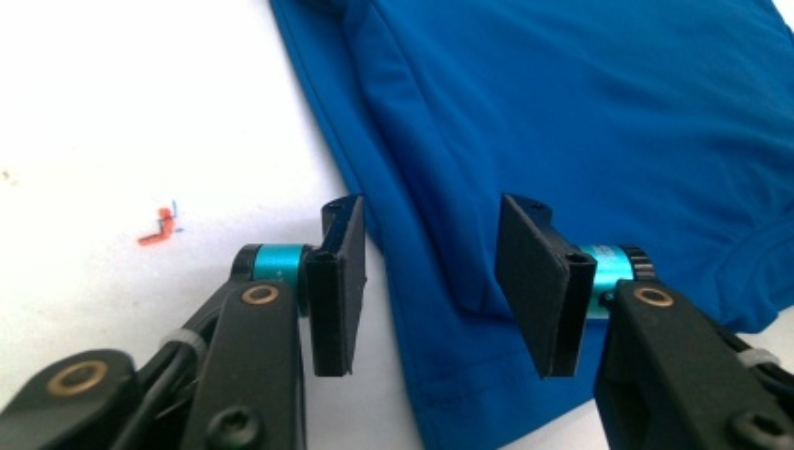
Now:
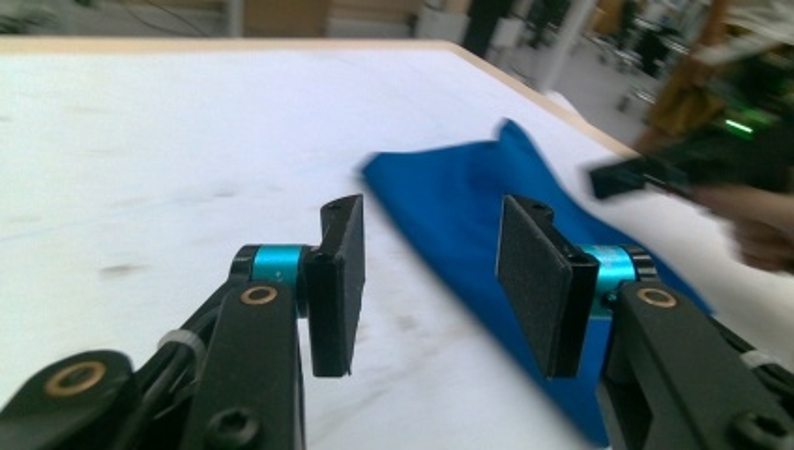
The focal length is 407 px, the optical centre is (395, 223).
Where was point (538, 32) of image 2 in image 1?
out of view
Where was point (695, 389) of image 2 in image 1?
on the gripper
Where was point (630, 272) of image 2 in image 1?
on the gripper
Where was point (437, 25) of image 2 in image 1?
out of view
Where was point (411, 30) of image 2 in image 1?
out of view
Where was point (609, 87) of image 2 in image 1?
out of view
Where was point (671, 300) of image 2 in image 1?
on the gripper
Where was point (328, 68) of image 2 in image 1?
out of view
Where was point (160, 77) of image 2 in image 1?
out of view
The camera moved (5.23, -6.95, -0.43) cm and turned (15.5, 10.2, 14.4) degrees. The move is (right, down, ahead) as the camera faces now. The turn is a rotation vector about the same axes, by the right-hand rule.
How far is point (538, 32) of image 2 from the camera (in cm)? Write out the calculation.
In image 1: out of view, so can't triangulate
Estimated depth ≈ 299.0 cm
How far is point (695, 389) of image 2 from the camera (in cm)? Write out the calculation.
In image 1: it moves with the camera, so can't triangulate
Estimated depth ≈ 5.2 cm
